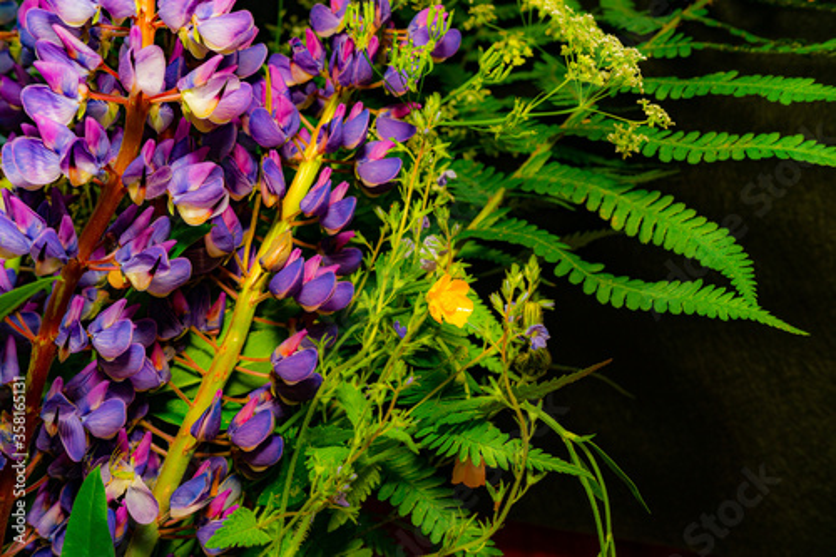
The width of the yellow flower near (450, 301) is 0.015 m.
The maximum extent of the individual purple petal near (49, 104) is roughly 0.015 m.
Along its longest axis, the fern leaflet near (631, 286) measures 0.116 m.
